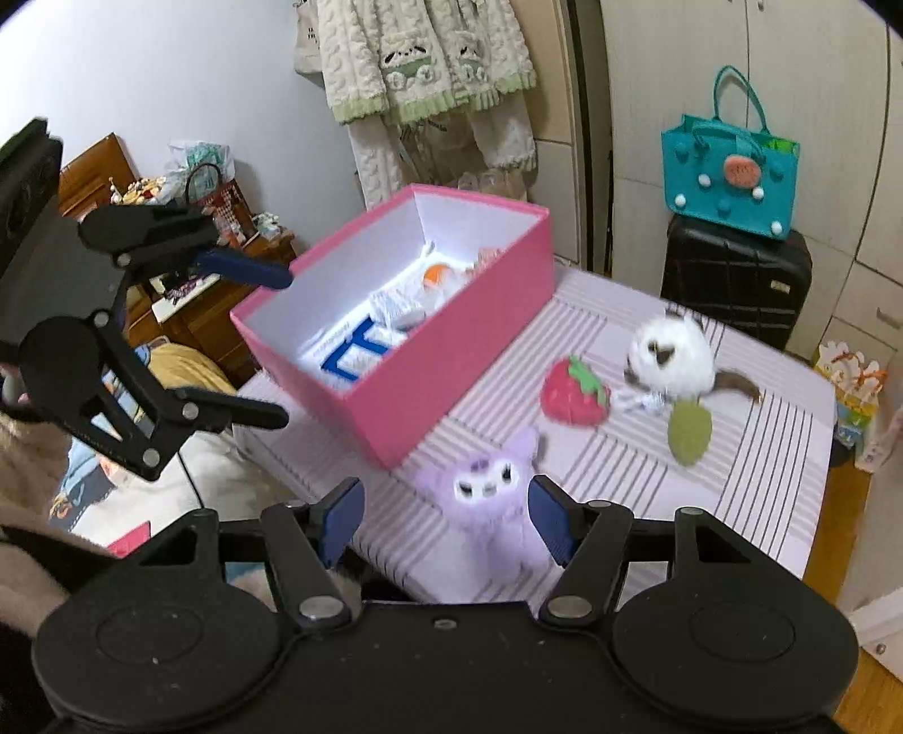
To reach the open pink box seen at column 452, row 362, the teal bag seen at column 728, row 181 would have to move horizontally in the image, toward the left.
the black suitcase seen at column 734, row 283 is the destination; in depth from the camera, the open pink box seen at column 452, row 362 goes farther
Along the camera's depth axis, the green plush seen at column 687, row 432 relative to the black suitcase seen at column 734, row 283 is closer.
direction to move the orange-and-white toy to reach the teal bag seen at column 728, row 181, left or right: right
Which way the orange-and-white toy moves to reach the green plush seen at column 687, row 432, left or right in the image: right.
Judged by distance to the camera, the teal bag seen at column 728, row 181 versus the green plush seen at column 687, row 432 is farther.
